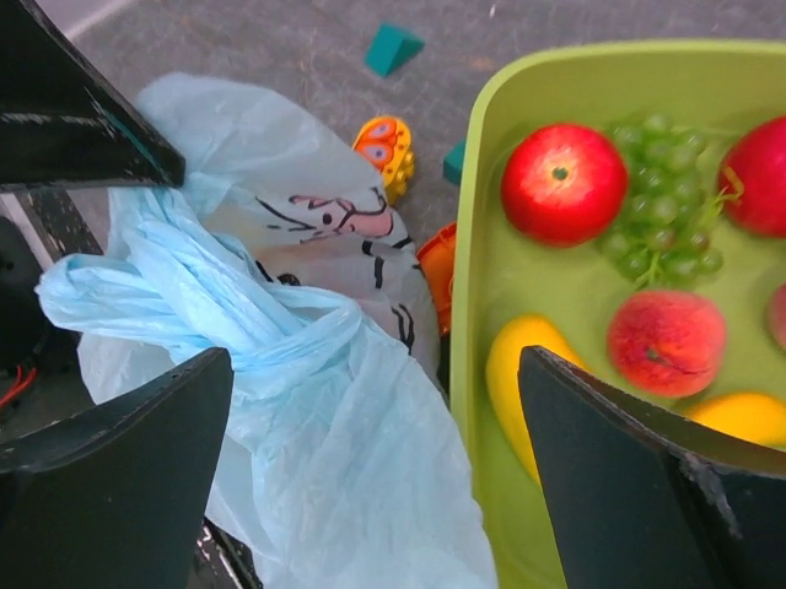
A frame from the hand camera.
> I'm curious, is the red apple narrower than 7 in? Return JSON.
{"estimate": true}
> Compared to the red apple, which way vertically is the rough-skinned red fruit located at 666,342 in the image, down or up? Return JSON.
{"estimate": "down"}
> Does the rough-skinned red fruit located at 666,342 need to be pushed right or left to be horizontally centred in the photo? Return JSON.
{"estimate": "left"}
